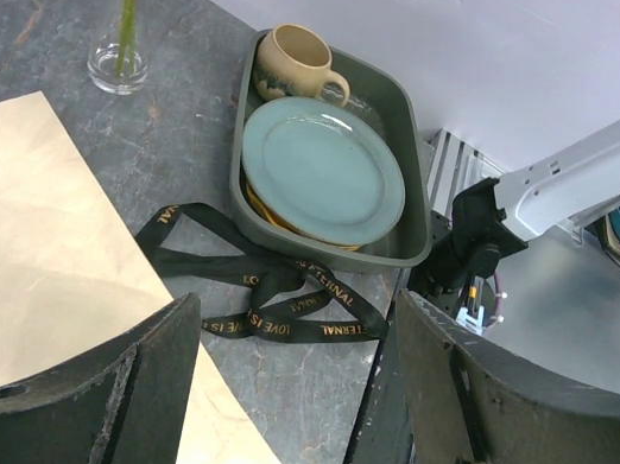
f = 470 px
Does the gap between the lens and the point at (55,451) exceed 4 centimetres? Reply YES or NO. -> YES.
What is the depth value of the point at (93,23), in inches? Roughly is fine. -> Close to 24 inches.
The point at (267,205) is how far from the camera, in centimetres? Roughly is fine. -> About 51 centimetres from the camera.
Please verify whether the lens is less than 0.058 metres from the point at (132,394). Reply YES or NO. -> NO.
